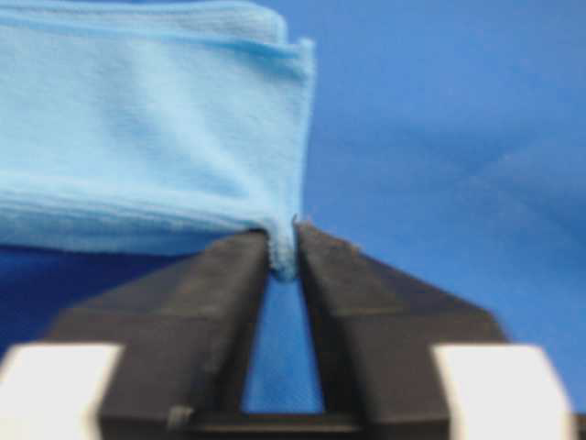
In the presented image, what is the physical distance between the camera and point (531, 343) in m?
0.211

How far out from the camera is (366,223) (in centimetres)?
21.8

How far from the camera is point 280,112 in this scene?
215 mm

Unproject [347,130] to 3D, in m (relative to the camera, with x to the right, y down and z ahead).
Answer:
(0.026, -0.034, 0.230)

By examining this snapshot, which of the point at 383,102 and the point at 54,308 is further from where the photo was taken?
the point at 383,102

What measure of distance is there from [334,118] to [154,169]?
7.6 cm

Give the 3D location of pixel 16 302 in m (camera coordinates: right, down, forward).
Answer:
(-0.084, 0.027, 0.183)

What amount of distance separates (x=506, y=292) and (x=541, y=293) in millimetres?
14

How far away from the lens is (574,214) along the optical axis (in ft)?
0.762

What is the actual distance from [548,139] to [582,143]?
1.6 cm

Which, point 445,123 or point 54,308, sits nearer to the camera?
point 54,308

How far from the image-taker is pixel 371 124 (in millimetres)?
233

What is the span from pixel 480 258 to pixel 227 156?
4.02 inches

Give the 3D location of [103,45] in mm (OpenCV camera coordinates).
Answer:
(-67, -64, 217)

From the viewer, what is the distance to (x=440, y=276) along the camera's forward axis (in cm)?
21.5

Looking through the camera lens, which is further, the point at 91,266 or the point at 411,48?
the point at 411,48

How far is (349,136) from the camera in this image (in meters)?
0.229

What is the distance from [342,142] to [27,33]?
0.125 metres

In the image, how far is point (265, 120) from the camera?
0.212m

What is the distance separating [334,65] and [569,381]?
0.150m

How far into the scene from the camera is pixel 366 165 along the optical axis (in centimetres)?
22.6
